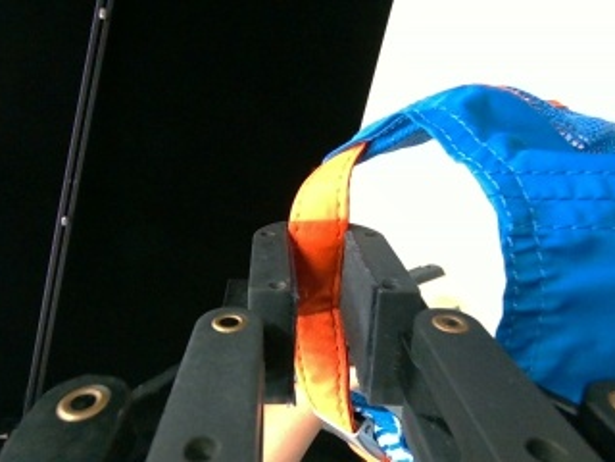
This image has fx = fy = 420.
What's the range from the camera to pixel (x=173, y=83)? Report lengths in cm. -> 104.3 cm
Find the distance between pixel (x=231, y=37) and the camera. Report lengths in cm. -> 106.6 cm
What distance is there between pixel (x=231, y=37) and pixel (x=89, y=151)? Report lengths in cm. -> 46.4 cm
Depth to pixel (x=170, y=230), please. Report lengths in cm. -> 111.4 cm
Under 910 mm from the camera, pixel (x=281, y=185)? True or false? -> false
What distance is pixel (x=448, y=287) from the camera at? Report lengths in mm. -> 471 mm
